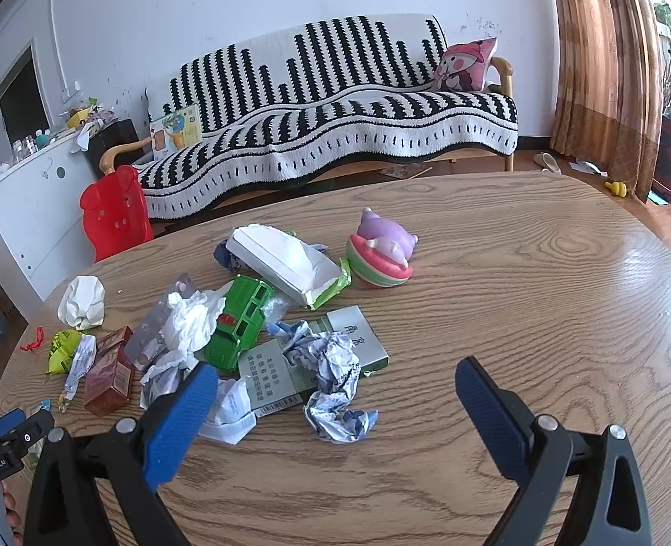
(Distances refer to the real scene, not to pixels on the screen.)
Q1. Can you estimate how far the spot at pixel column 466, row 454 is from the spot at pixel column 418, row 475?
A1. 3.1 centimeters.

Q2. Guess how far the spot at pixel column 418, row 475 is from the lens.
A2. 13.3 centimeters.

Q3. Determine the distance from the spot at pixel column 105, row 369 to the spot at pixel column 119, row 250.
A3. 90.3 centimeters.

Q4. As seen in the photo, which lies farther from the camera: the spot at pixel column 388, row 335 or the spot at pixel column 119, row 250?
A4. The spot at pixel column 119, row 250.

Q5. Measure the straight-line distance from the spot at pixel column 335, row 305 to the spot at pixel column 172, row 385.
A5. 14.7 centimeters.

Q6. What's the z-distance of the spot at pixel column 172, row 385 from the camera?
A6. 14.9 centimeters.

